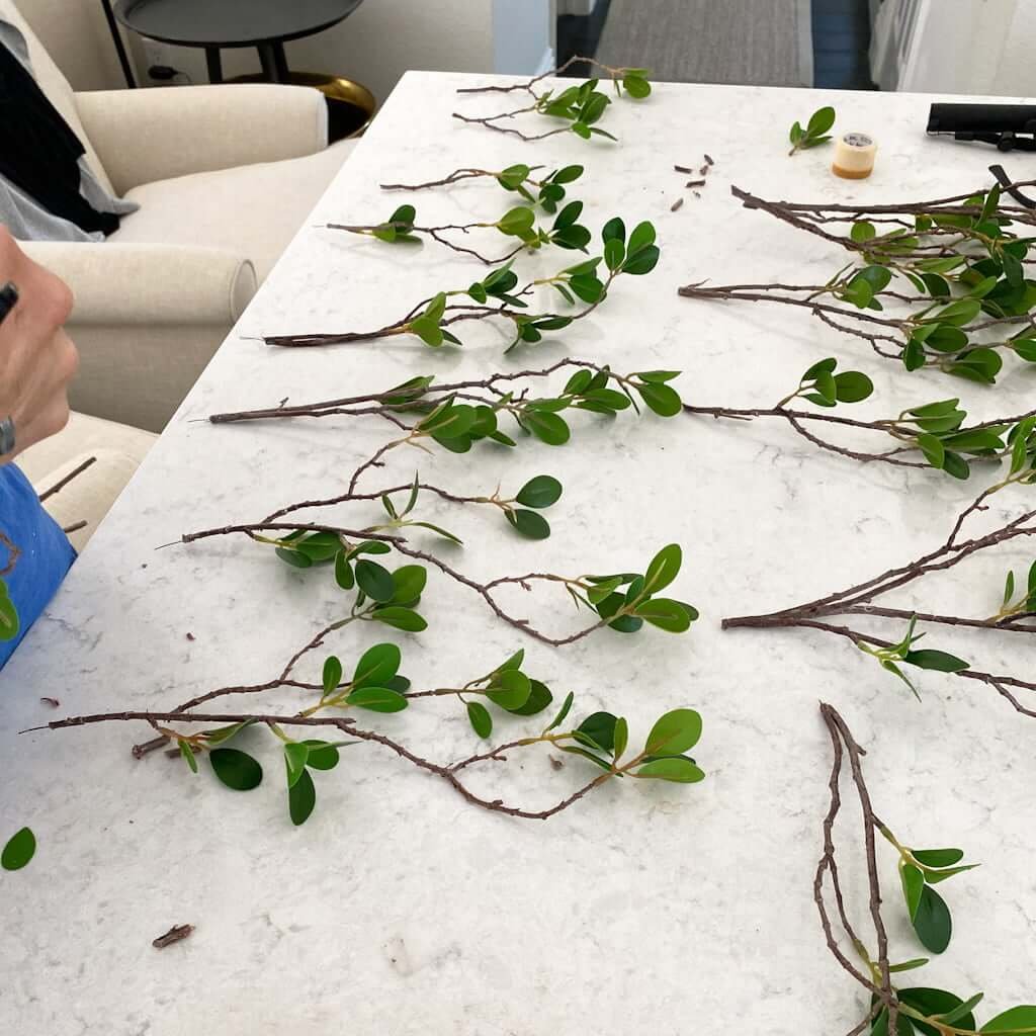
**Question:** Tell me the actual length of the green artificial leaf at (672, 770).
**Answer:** 4.3 centimetres

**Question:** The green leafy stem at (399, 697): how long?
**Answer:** 44.3 centimetres

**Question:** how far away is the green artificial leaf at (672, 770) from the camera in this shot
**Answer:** 107.6 centimetres

